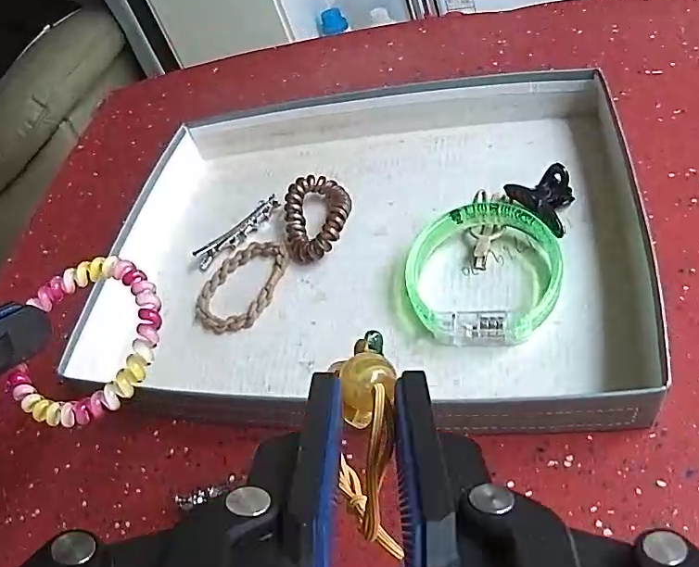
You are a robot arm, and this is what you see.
<question>How much distance separates the camera from point column 158, row 19? Roughly is fine. Reply in plain English.</question>
<answer>102 cm.</answer>
<question>Point column 683, row 61 to the silver clip at column 234, row 232, how far? Roughly is fine. Reply in plain English.</question>
<answer>They're about 33 cm apart.</answer>
<question>Tell me: the silver clip at column 234, row 232 or point column 624, row 5, which is nearer the camera? Reply in plain English.</question>
<answer>The silver clip at column 234, row 232, by the look of it.</answer>
<question>How much is the distance from point column 434, row 465 to point column 166, row 462? Roughly is fine. Reply in plain English.</question>
<answer>Estimated: 22 cm.</answer>
<question>If I'm looking through this camera, how far away is point column 683, row 61? Roughly is fine. Reply in plain English.</question>
<answer>33 cm, roughly.</answer>
<question>For this photo, is point column 434, row 465 or point column 682, row 44 closer to the camera? Reply in plain English.</question>
<answer>point column 434, row 465</answer>
<question>how far away is point column 158, row 19 from point column 636, row 107
Roughly is fine. Reply in plain English.</question>
<answer>Best guess: 100 cm.</answer>
